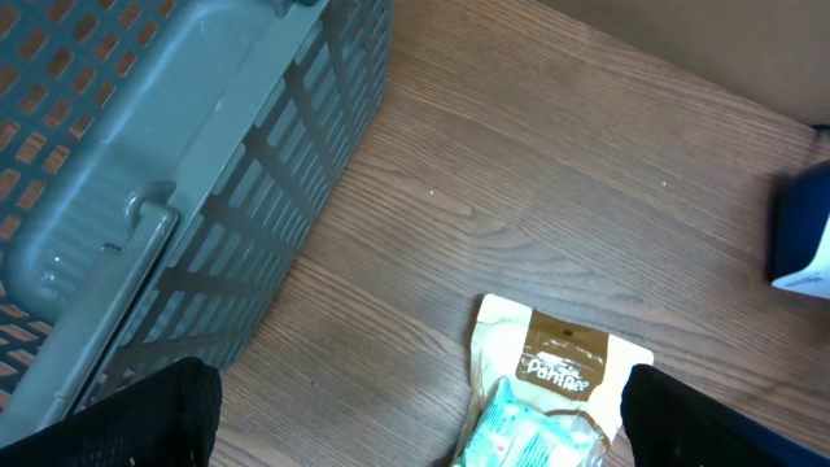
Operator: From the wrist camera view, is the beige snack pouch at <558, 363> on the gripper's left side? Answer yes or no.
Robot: no
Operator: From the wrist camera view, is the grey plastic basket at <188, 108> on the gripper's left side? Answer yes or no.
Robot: yes
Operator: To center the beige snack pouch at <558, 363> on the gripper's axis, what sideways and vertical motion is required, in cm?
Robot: 12.0 centimeters to the right, 18.2 centimeters down
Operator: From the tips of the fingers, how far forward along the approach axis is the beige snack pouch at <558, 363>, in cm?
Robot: 20.0 centimeters
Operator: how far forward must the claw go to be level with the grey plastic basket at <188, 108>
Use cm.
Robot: 36.9 centimeters
